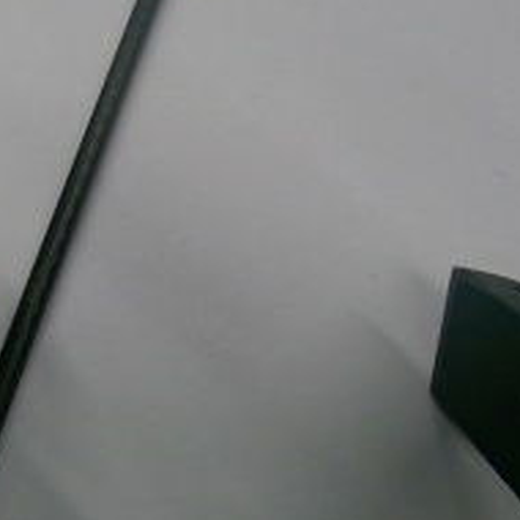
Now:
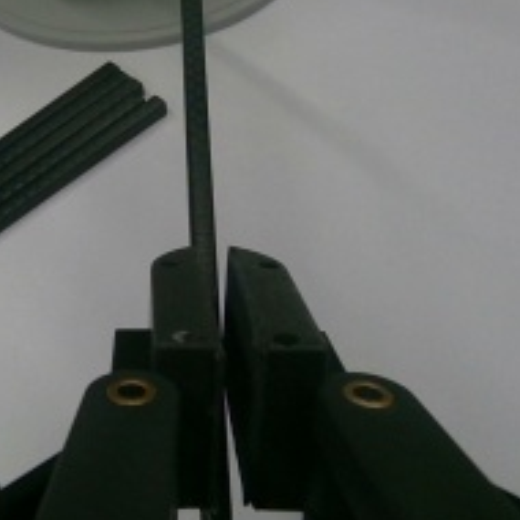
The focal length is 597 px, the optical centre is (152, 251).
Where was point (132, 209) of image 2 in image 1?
out of view
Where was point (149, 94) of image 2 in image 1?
out of view
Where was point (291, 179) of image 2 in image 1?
out of view
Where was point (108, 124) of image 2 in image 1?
out of view
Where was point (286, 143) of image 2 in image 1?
out of view
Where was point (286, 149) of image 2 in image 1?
out of view
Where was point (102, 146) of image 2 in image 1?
out of view
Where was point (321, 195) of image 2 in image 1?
out of view
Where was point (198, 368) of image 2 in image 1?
on the gripper
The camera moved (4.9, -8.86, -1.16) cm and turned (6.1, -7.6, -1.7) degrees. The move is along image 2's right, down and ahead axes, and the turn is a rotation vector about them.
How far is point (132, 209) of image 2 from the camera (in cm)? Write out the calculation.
In image 1: out of view, so can't triangulate
Estimated depth: about 19.1 cm
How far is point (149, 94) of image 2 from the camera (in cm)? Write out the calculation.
In image 1: out of view, so can't triangulate
Estimated depth: about 21.7 cm
